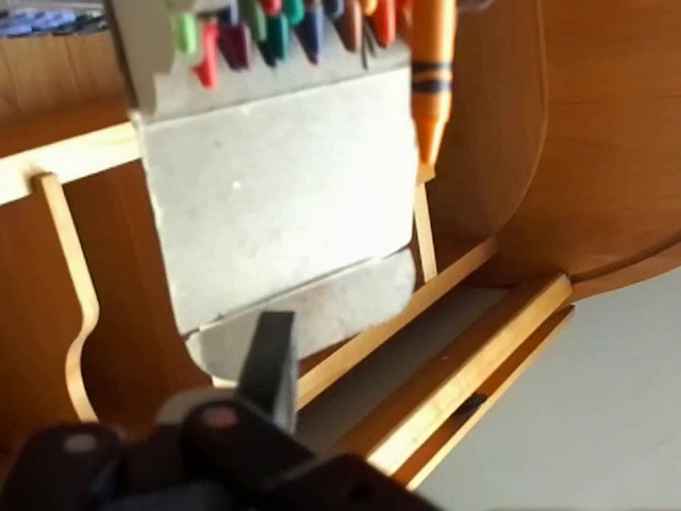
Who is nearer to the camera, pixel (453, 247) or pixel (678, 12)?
pixel (678, 12)
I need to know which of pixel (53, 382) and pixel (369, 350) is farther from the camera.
pixel (369, 350)
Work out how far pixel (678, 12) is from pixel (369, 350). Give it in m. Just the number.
0.293
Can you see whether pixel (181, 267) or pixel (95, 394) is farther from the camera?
pixel (95, 394)
